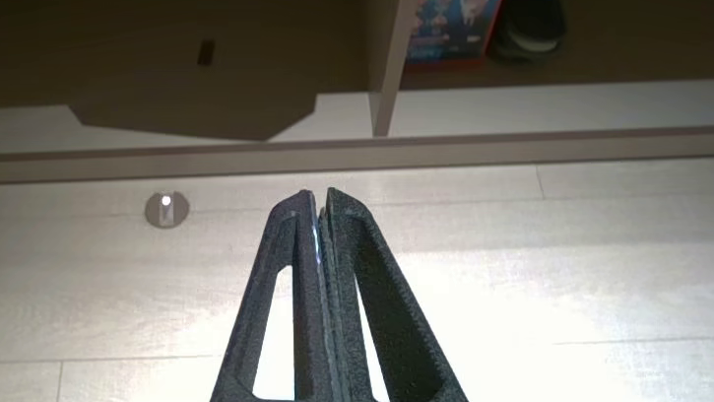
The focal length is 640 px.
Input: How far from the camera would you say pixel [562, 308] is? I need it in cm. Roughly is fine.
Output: Close to 81 cm.
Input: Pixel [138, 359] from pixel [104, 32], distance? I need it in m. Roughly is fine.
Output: About 0.46 m.
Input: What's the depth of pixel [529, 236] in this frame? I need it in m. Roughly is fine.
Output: Somewhere near 0.85 m.
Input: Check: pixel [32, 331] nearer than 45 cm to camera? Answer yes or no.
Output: no
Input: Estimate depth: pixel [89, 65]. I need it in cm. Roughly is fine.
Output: Around 84 cm.
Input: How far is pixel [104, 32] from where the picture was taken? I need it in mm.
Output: 868 mm.
